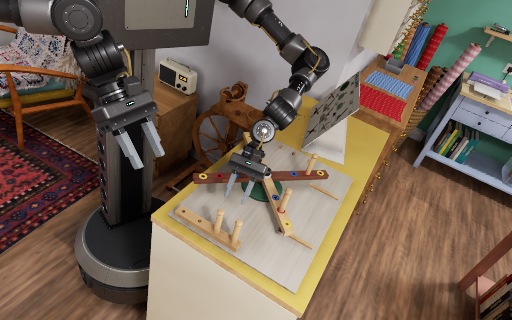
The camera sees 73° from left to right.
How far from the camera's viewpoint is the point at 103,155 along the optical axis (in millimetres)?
1442

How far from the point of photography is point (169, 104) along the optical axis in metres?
2.131

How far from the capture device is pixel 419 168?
3236mm

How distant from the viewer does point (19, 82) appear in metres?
2.091

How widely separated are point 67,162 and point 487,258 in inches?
105.01

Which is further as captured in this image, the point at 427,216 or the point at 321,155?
the point at 427,216

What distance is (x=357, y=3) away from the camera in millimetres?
1617

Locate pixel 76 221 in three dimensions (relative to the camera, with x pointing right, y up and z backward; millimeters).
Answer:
(-1015, -348, -1969)

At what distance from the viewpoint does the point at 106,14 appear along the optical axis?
897 millimetres

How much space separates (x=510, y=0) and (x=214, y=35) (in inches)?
96.93

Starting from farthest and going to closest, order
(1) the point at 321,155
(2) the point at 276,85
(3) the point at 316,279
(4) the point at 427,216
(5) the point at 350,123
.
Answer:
(4) the point at 427,216 → (2) the point at 276,85 → (5) the point at 350,123 → (1) the point at 321,155 → (3) the point at 316,279

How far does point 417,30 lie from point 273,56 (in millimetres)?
1379

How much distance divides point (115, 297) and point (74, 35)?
4.445 ft

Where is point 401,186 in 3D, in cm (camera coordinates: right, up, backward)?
(123.1, -22.4, -294.7)

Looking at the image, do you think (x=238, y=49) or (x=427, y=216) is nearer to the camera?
(x=238, y=49)

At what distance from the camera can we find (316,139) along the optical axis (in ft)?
5.056

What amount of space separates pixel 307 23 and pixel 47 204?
1.759 metres

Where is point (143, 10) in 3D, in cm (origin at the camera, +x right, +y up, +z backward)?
(-30.6, 40.7, -94.8)

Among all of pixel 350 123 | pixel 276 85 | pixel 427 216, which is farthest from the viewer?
pixel 427 216

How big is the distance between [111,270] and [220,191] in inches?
28.57

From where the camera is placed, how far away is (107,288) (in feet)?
5.059

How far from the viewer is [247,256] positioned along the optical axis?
1.001m

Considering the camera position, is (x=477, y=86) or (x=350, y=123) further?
(x=477, y=86)
